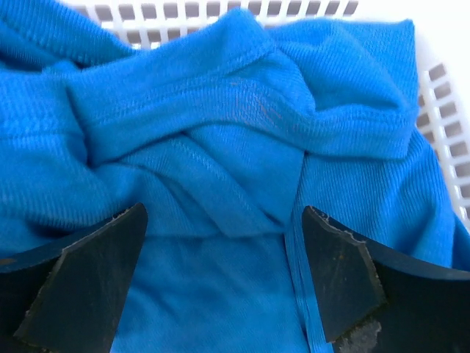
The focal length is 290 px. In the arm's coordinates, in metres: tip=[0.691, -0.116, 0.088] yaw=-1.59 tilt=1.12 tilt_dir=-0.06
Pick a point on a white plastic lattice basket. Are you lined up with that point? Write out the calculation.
White plastic lattice basket: at (145, 23)
Where the gripper would land, going straight down: (222, 214)
Error right in the picture ≈ -0.041 m
Error up in the picture ≈ 0.087 m
Picture right, in the arm's axes = (cos(yaw), sin(yaw)) = (cos(-1.59), sin(-1.59)) = (-0.019, -1.000)
Picture up, in the arm's axes = (-sin(yaw), cos(yaw)) = (1.000, -0.019)
Move = error right × picture right + error up × picture up = -0.041 × (-0.019, -1.000) + 0.087 × (1.000, -0.019) = (0.088, 0.039) m
New position = tip + move = (0.691, -0.116) + (0.088, 0.039) = (0.779, -0.077) m
Length of the move = √(0.088² + 0.039²) = 0.096 m
Lined up (within 0.02 m)? 0.096 ≥ 0.02, so no
